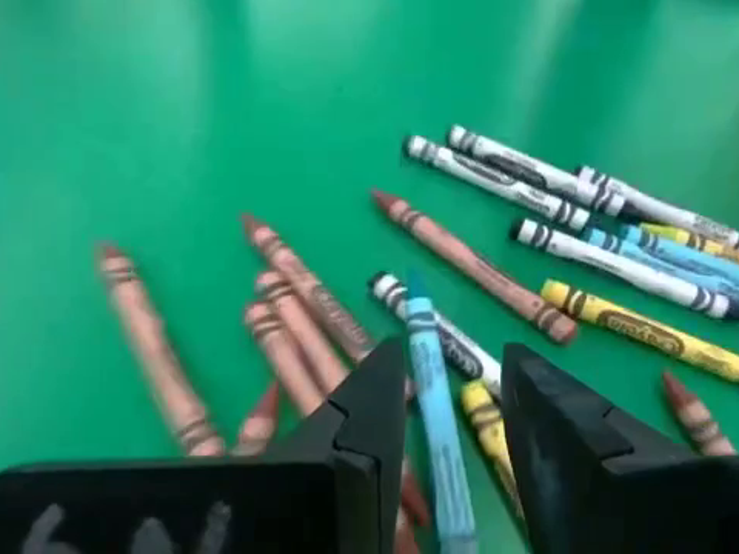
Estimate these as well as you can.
Query: In the camera's view, which way would the blue crayon near column 433, row 414 need to slide to line up with the scattered crayons near column 604, row 263: right or left?
Result: Right
Query: To bring the scattered crayons near column 604, row 263 to the middle of the view, should the image content be dragged right or left?
Result: Left
Query: Rotating the picture 90 degrees counterclockwise, which would sit farther left, the blue crayon near column 433, row 414 or the scattered crayons near column 604, row 263?
Result: The scattered crayons
